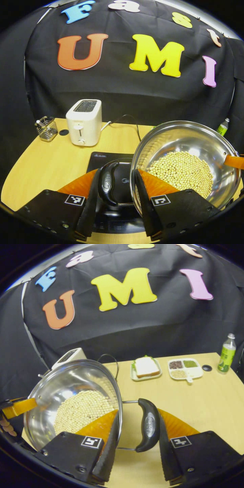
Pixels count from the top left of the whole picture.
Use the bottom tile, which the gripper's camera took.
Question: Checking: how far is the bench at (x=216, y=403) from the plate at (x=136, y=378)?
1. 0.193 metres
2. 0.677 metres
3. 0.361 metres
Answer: 3

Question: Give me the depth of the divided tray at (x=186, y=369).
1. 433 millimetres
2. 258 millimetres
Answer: 1

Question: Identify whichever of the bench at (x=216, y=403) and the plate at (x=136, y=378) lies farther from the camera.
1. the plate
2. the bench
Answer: 1

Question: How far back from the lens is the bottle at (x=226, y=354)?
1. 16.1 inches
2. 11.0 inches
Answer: 2

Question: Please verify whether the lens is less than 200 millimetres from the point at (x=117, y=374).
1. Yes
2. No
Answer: 2

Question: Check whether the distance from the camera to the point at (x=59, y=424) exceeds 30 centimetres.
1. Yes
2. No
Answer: 2

